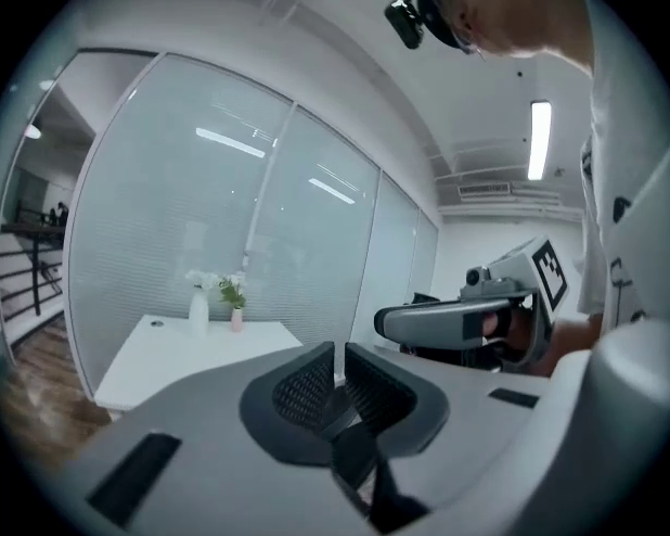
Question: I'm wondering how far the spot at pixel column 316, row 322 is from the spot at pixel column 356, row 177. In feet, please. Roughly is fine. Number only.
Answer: 4

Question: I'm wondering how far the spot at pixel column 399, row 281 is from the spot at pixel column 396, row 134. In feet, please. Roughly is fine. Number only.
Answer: 6

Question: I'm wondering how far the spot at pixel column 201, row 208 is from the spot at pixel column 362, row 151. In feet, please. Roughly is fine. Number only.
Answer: 5

